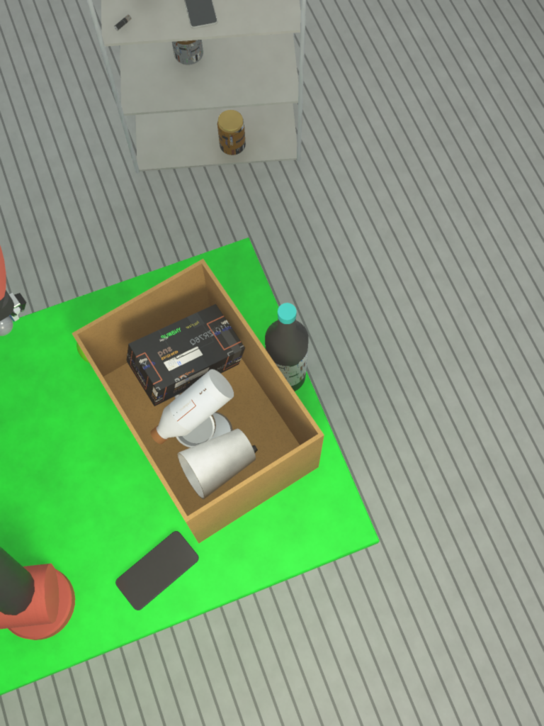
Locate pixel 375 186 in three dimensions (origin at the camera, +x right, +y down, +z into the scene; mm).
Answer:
(330, -565, 2725)

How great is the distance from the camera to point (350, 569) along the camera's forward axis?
7.568 ft

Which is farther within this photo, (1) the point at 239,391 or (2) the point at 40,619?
(1) the point at 239,391

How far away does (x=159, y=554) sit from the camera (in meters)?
1.524

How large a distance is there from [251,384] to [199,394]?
0.841 ft

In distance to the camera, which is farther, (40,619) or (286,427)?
(286,427)

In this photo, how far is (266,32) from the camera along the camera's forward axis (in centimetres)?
221.2

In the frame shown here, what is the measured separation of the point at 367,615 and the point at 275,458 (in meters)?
0.873

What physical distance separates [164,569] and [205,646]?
0.820 meters

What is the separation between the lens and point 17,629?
1456 mm

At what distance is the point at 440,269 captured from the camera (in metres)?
2.620

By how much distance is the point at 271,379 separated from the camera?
1.492 meters

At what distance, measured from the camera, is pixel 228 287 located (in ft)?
5.629

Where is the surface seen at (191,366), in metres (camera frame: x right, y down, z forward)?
(-0.137, 0.005, 1.454)

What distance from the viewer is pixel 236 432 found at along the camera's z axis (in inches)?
57.37

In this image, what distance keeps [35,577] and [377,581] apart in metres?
1.173
